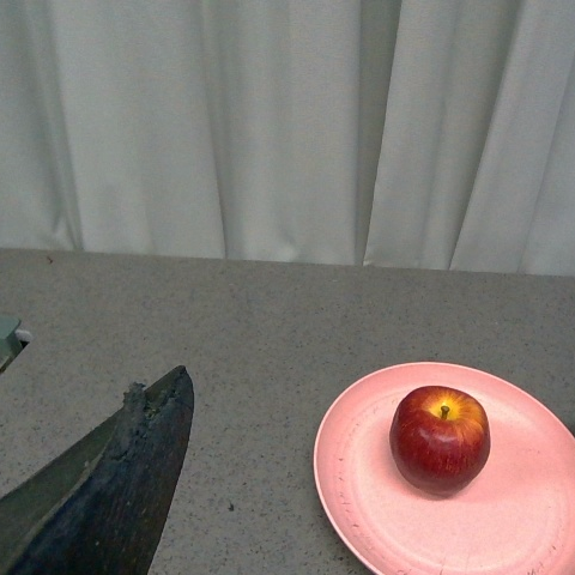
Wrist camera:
Nudging the apple sideways with fingers on its left side in the camera's view: away from the gripper or toward the gripper?
(1) away from the gripper
(2) toward the gripper
1
Would nudging the camera rightward bring the apple closer to the middle of the view?
(1) no
(2) yes
2
